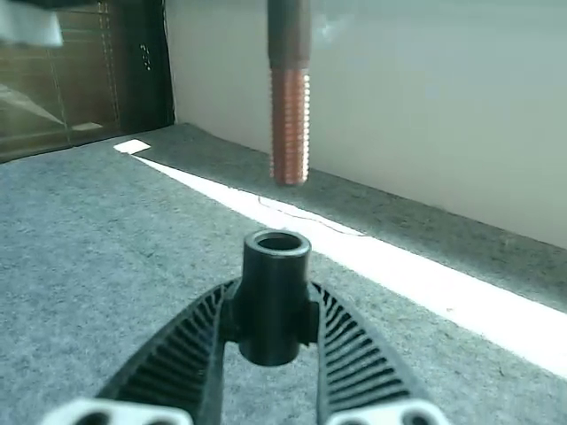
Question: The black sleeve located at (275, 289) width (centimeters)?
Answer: 2.2 centimeters

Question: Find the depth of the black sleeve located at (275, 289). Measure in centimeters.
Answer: 10.8 centimeters

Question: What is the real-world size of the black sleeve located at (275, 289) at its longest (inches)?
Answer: 1.5 inches

